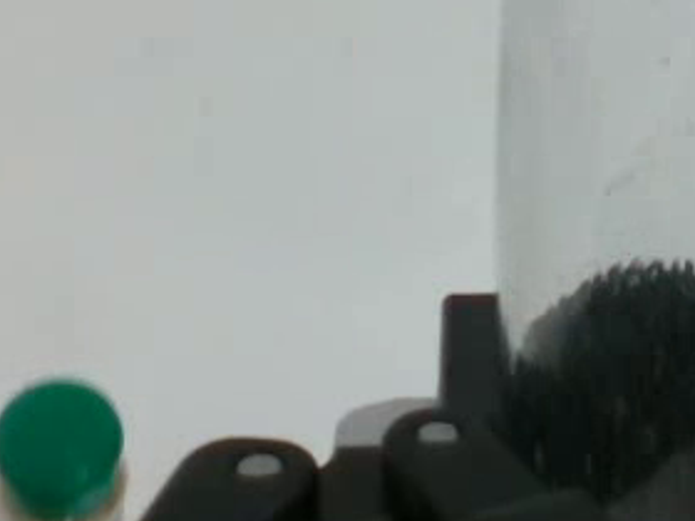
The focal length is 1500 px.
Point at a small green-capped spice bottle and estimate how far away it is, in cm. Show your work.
Pixel: (60, 432)
Edges: (5, 509), (123, 488)
Size in pixels = √((123 − 5)² + (509 − 488)²) = 120 px
Physical size ≈ 3.5 cm
Depth = focal length × physical size ÷ size in pixels = 1500 × 3.5 ÷ 120 = 43.8 cm
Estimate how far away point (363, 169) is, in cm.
65.0
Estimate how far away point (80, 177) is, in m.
0.620
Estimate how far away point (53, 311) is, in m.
0.582
